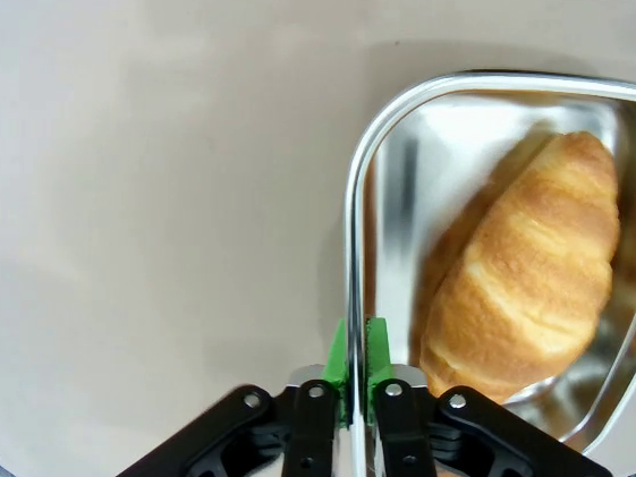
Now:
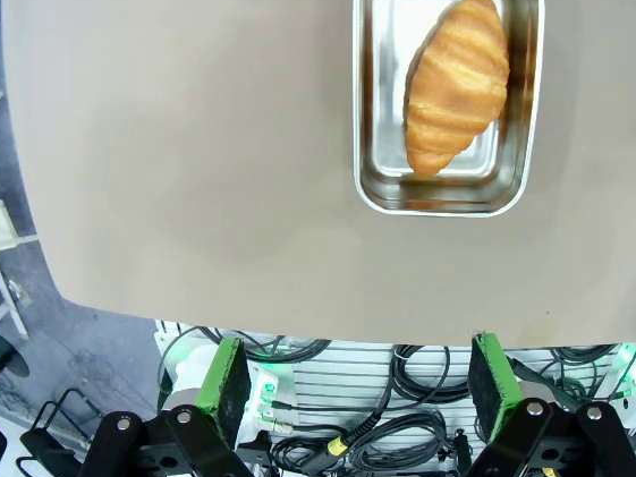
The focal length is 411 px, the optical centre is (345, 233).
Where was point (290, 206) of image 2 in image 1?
hidden
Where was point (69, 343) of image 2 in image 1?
hidden
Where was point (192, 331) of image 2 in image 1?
hidden
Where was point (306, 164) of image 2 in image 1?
hidden
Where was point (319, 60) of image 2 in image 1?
[260, 258]
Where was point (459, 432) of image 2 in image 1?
out of view
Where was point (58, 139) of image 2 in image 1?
out of view
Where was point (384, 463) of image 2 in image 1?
out of view
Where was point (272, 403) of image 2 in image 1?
out of view
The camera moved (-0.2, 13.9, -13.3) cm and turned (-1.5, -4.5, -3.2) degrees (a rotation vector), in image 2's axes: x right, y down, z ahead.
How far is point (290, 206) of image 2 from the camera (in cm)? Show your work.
Same point in image 1: hidden, so can't triangulate
Estimated depth ≈ 36.5 cm
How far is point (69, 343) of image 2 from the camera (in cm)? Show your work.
Same point in image 1: hidden, so can't triangulate
Estimated depth ≈ 182.2 cm
